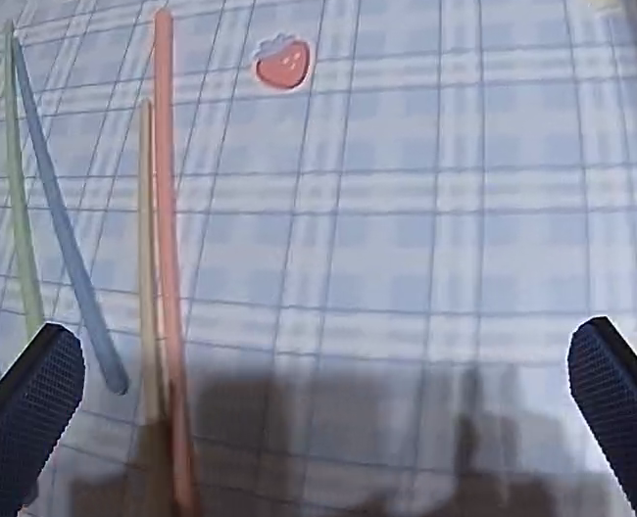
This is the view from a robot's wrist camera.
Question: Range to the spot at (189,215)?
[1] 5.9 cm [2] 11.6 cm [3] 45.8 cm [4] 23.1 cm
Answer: [4]

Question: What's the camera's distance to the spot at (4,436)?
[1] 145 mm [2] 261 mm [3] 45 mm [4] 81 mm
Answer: [4]

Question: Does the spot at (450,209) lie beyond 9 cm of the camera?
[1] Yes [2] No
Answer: [1]

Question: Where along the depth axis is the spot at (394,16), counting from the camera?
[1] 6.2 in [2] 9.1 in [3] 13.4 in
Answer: [2]

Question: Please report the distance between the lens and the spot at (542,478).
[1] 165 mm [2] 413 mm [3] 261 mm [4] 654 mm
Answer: [1]

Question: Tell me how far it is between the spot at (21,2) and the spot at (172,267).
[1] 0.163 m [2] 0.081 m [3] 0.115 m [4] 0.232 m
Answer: [4]

